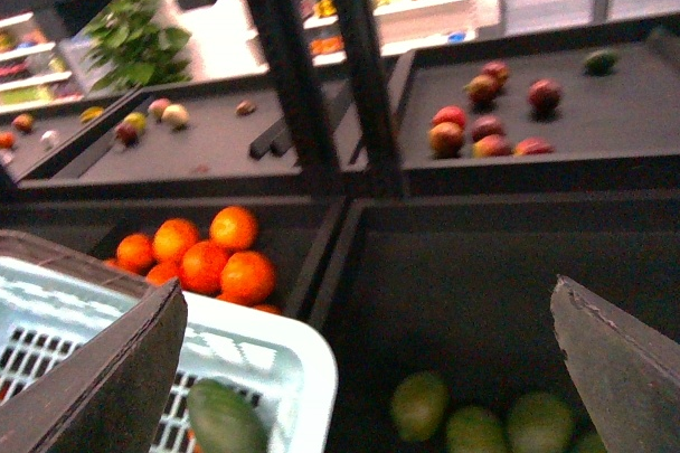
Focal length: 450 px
The distance separating the avocado from the fingertips is thirty centimetres.
